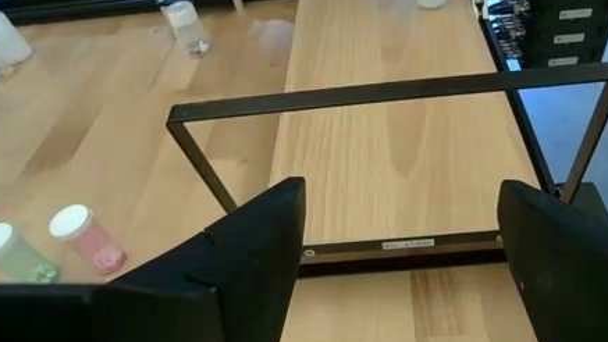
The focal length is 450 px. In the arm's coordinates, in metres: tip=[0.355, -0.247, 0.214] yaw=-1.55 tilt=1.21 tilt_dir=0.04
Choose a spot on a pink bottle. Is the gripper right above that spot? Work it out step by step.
Pink bottle: pixel (75, 227)
Spot straight below the gripper: below the image
Offset right in the image ≈ -0.225 m
Offset up in the image ≈ 0.121 m
Image right, in the arm's axes = (cos(yaw), sin(yaw)) = (cos(-1.55), sin(-1.55)) = (0.021, -1.000)
Image up, in the arm's axes = (-sin(yaw), cos(yaw)) = (1.000, 0.021)
Move = offset right × image right + offset up × image up = -0.225 × (0.021, -1.000) + 0.121 × (1.000, 0.021) = (0.116, 0.228) m
Target = tip + move = (0.355, -0.247) + (0.116, 0.228) = (0.471, -0.019) m
Distance to move = √(0.116² + 0.228²) = 0.256 m
Lined up (within 0.02 m)? 0.256 ≥ 0.02, so no
